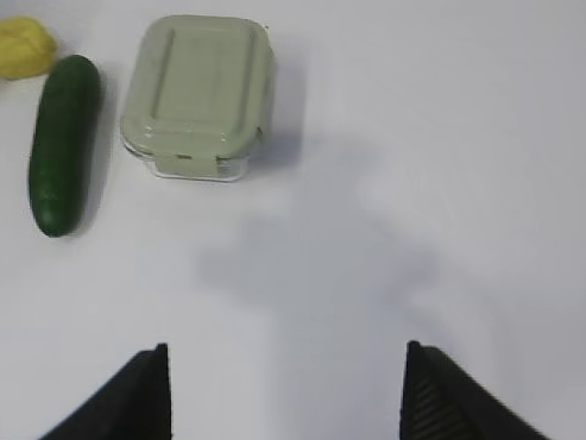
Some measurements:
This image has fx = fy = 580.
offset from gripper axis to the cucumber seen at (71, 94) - Left 161 millimeters / up 3 millimeters
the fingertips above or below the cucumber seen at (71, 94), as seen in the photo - Below
